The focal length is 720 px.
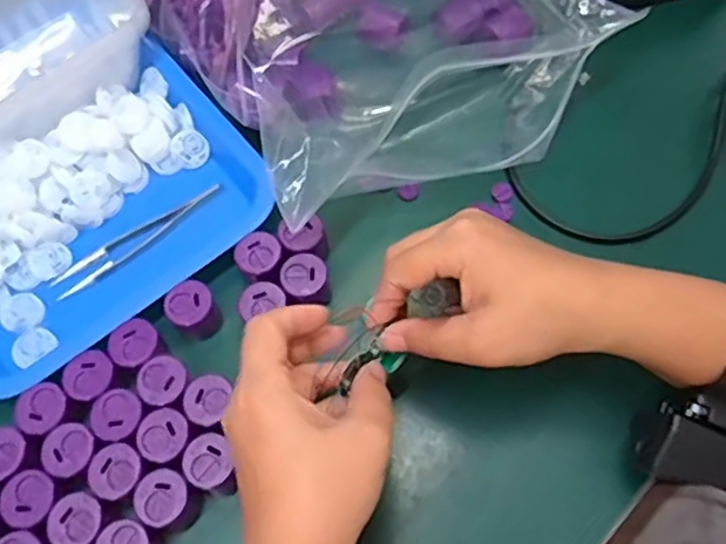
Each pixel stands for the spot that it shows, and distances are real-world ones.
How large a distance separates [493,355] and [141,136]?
0.292m

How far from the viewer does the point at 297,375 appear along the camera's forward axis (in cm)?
38.0

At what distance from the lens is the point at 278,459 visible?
1.048 ft

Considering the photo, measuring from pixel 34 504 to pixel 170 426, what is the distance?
0.257ft

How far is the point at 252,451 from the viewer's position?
1.073 feet

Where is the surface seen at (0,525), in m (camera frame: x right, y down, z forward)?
(-0.189, 0.131, 0.385)

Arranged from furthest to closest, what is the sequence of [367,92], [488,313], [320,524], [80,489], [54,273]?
1. [367,92]
2. [54,273]
3. [80,489]
4. [488,313]
5. [320,524]

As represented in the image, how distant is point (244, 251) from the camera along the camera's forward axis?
44.5 centimetres

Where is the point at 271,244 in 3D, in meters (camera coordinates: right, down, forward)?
(-0.057, -0.018, 0.446)

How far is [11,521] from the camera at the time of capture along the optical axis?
0.386 meters

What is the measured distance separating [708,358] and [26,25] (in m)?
0.527

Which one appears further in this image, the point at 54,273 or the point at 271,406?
the point at 54,273

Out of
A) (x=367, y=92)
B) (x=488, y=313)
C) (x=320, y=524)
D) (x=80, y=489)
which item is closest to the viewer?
(x=320, y=524)

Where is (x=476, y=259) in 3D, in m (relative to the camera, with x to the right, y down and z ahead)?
(0.053, -0.007, 0.344)

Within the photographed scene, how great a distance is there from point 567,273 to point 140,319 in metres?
0.244

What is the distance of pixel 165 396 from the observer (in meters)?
0.409

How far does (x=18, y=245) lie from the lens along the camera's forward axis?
1.546 ft

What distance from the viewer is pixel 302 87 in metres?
0.502

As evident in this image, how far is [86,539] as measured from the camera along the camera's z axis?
1.246ft

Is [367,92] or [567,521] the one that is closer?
[567,521]

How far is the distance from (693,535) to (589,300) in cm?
28.3

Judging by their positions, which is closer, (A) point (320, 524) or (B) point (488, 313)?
(A) point (320, 524)

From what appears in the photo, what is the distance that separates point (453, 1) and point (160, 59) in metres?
0.218
